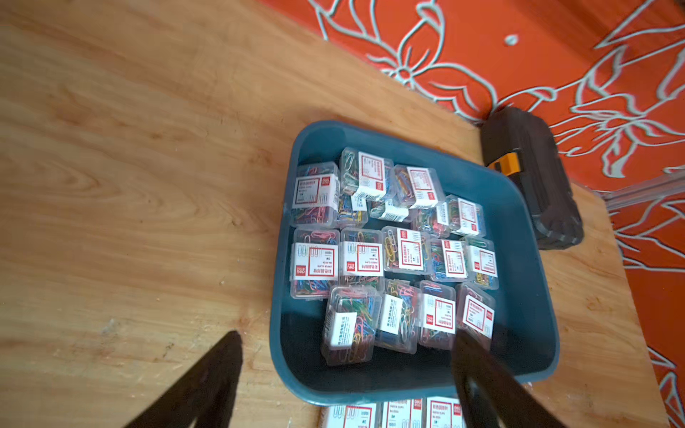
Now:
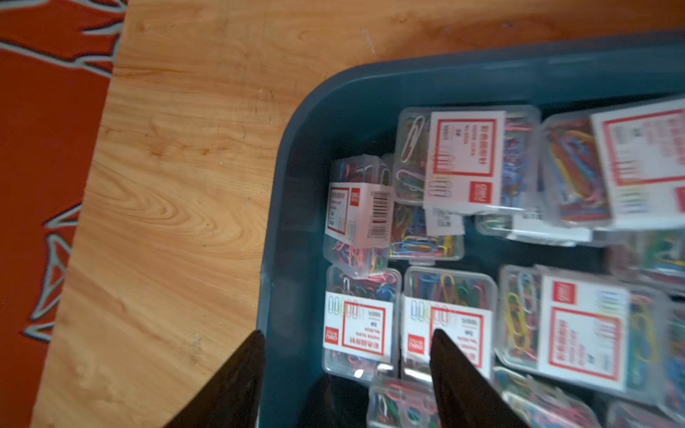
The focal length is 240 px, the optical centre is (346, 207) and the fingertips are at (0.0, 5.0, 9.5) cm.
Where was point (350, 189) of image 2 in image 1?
[320, 178]
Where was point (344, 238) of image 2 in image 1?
[316, 204]
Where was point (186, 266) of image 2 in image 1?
[106, 242]
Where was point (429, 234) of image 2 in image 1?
[353, 210]
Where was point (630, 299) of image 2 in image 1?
[420, 235]
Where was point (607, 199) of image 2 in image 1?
[413, 194]
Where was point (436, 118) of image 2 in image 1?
[360, 154]
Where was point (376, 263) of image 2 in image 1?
[332, 221]
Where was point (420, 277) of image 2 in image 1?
[348, 233]
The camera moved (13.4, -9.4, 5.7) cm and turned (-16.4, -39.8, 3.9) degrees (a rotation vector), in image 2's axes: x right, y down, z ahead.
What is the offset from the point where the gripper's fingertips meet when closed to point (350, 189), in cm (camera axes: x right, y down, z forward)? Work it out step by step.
In image 1: (320, 178)
Lens distortion: small
Without the rotation = (320, 178) rotated by (16.4, 39.8, -3.9) degrees = (508, 82)
Parallax in x = 508 - 350 = 158 px
Pixels from centre = 508 - 346 = 162 px
Depth = (focal length · move right - pixels from centre · move ahead) / parallax = (240 · 13.4 - 162 · 5.7) / 158 = (3216 - 923.4) / 158 = 2292.6 / 158 = 14.5 cm
Right of the camera = (x - centre x) · depth / focal length = (350 - 346) · 14.5 / 240 = 0.2 cm
Down from the camera = (y - centre y) · depth / focal length = (189 - 207) · 14.5 / 240 = -1.1 cm
From the fingertips = (right, down, depth) - fingertips = (0.2, -1.1, 14.5) - (0.0, 5.0, 9.5) = (0.2, -6.1, 5.0) cm
Would the fingertips close on that exact spot? no
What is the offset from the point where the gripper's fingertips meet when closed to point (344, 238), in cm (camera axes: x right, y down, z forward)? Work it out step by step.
In image 1: (316, 204)
Lens distortion: small
Without the rotation = (316, 204) rotated by (16.4, 39.8, -3.9) degrees = (501, 118)
Parallax in x = 501 - 344 = 157 px
Pixels from centre = 501 - 346 = 155 px
Depth = (focal length · move right - pixels from centre · move ahead) / parallax = (240 · 13.4 - 155 · 5.7) / 157 = (3216 - 883.5) / 157 = 2332.5 / 157 = 14.9 cm
Right of the camera = (x - centre x) · depth / focal length = (344 - 346) · 14.9 / 240 = -0.1 cm
Down from the camera = (y - centre y) · depth / focal length = (238 - 207) · 14.9 / 240 = 1.9 cm
From the fingertips = (right, down, depth) - fingertips = (-0.1, 1.9, 14.9) - (0.0, 5.0, 9.5) = (-0.1, -3.1, 5.4) cm
Would the fingertips close on that exact spot? no
